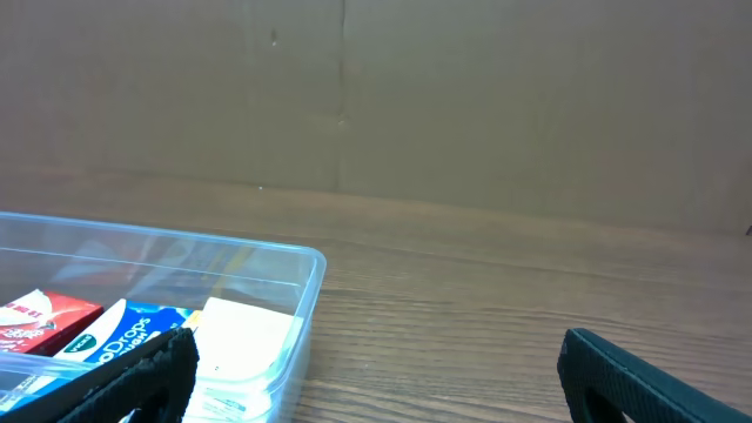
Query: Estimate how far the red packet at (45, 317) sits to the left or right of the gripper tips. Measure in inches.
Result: Left 10 in
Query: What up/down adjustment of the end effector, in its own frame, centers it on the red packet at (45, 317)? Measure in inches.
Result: Down 5 in
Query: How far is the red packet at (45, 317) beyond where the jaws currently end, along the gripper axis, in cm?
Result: Around 16 cm
